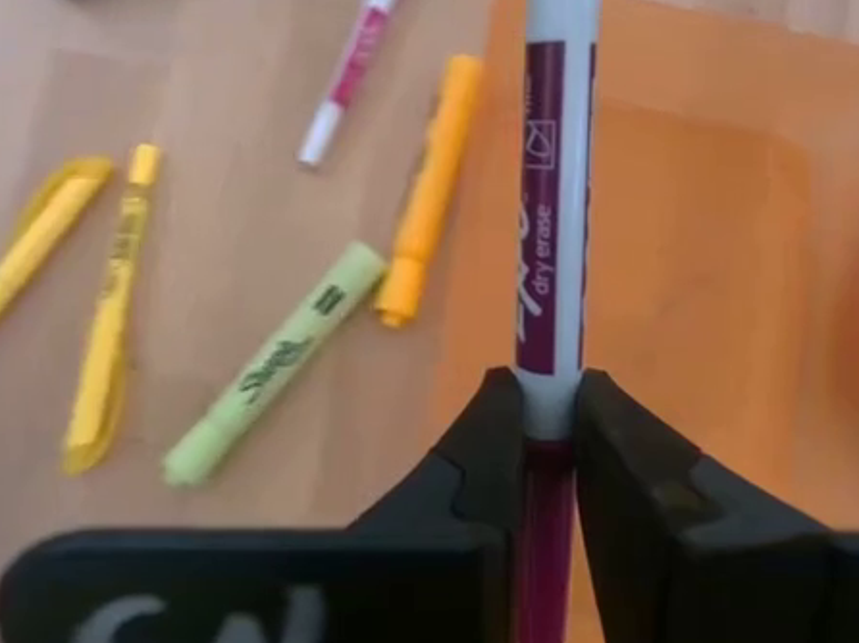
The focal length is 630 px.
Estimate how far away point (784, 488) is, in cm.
28.8
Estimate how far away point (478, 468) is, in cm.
7.0
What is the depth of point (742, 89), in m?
0.306
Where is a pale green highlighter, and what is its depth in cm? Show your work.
Position in the image: (191, 462)
Edges: (172, 484), (375, 252)
Size in pixels = sqrt((375 - 172)^2 + (484 - 252)^2) = 308 px
True size ≈ 12.0 cm
Depth = focal length * true size / size in pixels = 630 * 12.0 / 308 = 24.5 cm
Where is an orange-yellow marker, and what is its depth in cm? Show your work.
Position in the image: (422, 224)
Edges: (391, 326), (471, 59)
Size in pixels = sqrt((471 - 391)^2 + (326 - 59)^2) = 279 px
True size ≈ 12.2 cm
Depth = focal length * true size / size in pixels = 630 * 12.2 / 279 = 27.5 cm
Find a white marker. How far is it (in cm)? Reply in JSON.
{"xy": [553, 16], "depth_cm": 8.6}
